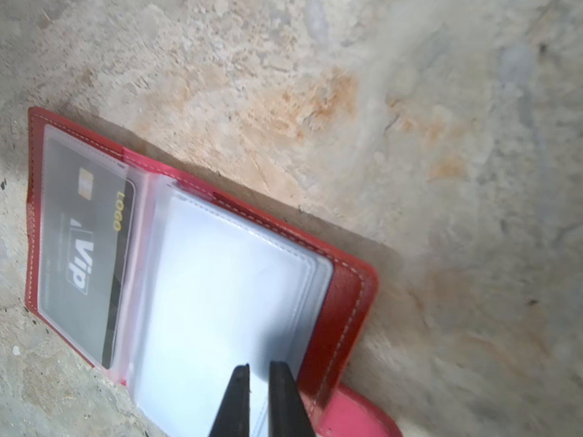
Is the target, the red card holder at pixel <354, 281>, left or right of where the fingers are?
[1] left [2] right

2

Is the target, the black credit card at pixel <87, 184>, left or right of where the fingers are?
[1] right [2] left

2

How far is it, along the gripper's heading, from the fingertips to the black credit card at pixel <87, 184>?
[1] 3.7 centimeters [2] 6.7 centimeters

2

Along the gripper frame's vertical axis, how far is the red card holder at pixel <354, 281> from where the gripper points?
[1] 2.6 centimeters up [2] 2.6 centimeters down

1

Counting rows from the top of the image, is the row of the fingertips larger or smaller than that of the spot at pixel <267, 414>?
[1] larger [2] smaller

2

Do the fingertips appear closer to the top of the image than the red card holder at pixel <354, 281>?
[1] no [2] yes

1

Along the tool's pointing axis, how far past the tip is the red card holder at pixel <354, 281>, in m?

0.012 meters

